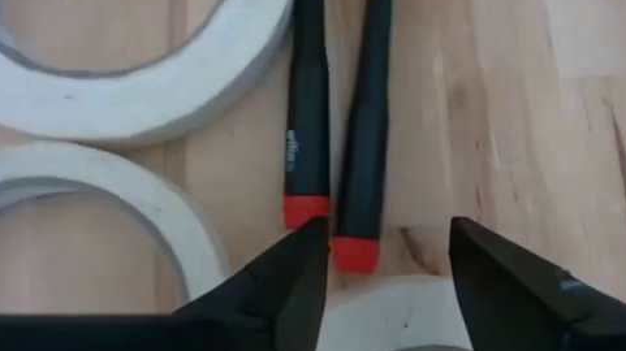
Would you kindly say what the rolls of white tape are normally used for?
Rolls of tape like these are normally used for sticking, sealing or masking things.
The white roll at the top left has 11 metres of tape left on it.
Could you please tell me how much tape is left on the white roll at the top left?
11 metres
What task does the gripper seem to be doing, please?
Reaching for a red-ended black tool
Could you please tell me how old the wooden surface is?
I'm afraid the photo can't show how old the wooden surface is.
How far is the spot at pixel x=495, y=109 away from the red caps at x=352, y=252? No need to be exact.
Measured point to point, the spot at pixel x=495, y=109 and the red caps at x=352, y=252 are 0.07 m apart.
